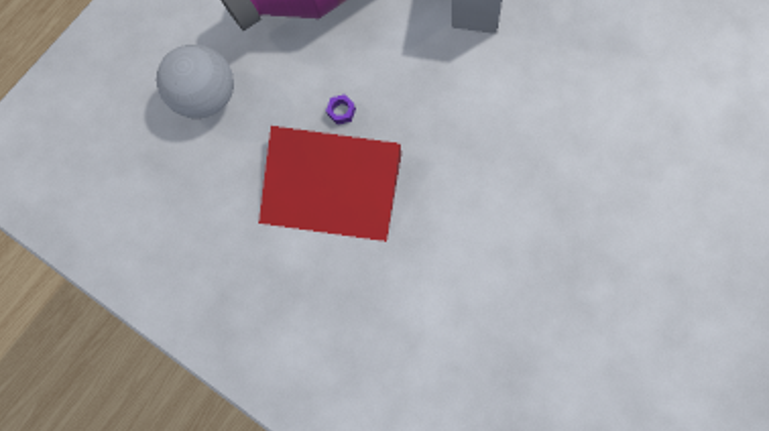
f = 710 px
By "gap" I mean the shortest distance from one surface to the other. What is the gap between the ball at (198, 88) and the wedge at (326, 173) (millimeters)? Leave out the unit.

32

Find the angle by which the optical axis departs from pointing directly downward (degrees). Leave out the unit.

14

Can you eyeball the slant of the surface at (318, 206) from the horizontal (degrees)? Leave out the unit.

18

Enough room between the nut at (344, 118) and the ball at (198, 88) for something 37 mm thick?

Yes.

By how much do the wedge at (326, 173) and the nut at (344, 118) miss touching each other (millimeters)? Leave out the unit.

13

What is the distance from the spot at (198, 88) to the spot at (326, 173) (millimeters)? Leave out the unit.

90

